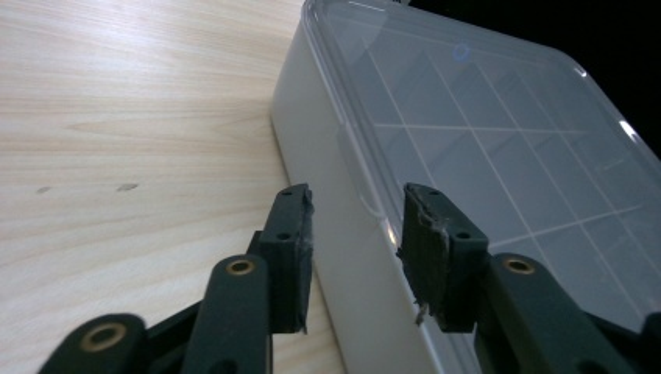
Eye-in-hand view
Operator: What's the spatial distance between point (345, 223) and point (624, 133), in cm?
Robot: 29.6
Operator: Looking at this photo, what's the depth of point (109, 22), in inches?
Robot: 8.4
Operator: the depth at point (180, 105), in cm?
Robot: 20.6
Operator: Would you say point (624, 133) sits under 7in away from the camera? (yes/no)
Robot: No.
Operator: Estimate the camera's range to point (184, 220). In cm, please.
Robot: 17.3
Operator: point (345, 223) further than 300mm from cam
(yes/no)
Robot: No.
